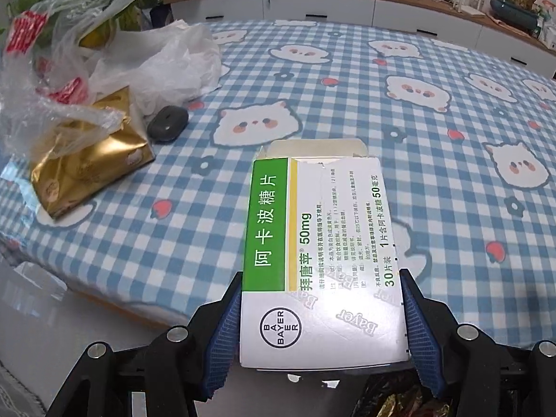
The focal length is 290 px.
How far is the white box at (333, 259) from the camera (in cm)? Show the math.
Real size ~ 5.9 cm
Endpoints: (243, 259), (397, 259)
Apparent size = 397 - 243 = 154 px
Distance from the camera = focal length * real size / apparent size = 290 * 5.9 / 154 = 11.1 cm
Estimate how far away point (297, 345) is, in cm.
9.3
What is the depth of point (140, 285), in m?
0.211
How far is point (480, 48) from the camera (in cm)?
122.1
